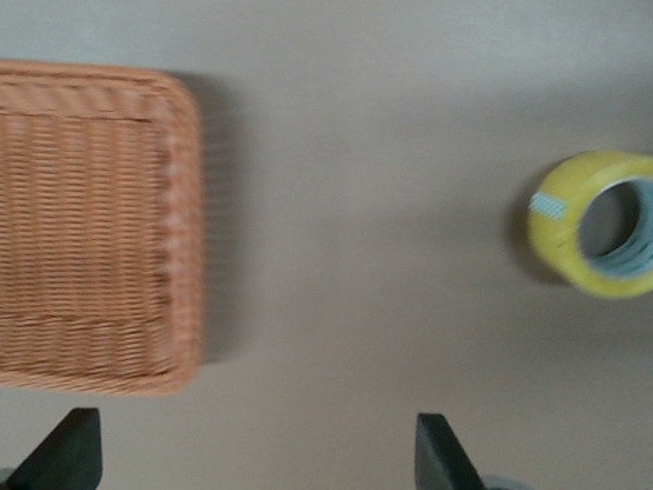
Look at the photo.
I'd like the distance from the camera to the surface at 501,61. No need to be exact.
That's 414 millimetres.
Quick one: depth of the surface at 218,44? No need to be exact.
Maybe 395 millimetres.
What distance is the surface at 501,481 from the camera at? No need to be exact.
The camera is 521 millimetres from the surface at 501,481.
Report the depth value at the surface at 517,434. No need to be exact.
The camera is 509 millimetres from the surface at 517,434.
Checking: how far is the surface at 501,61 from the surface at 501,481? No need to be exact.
About 382 millimetres apart.
